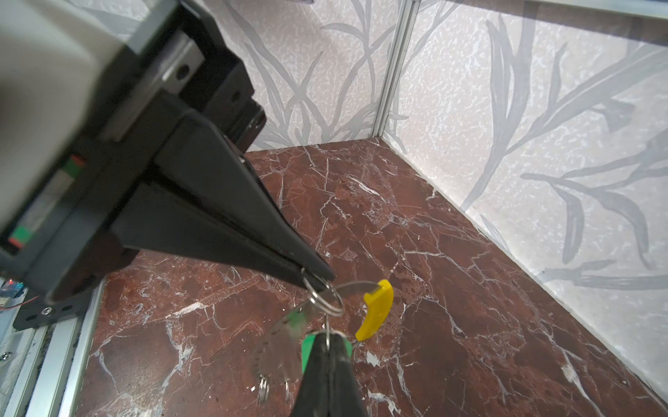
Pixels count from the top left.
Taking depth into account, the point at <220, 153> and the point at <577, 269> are 24.2 inches apart.
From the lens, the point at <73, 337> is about 11.9 inches away.
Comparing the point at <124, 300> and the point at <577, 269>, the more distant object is the point at <577, 269>.
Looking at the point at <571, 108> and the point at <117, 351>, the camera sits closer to the point at <117, 351>.
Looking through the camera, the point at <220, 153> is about 3.1 inches away.
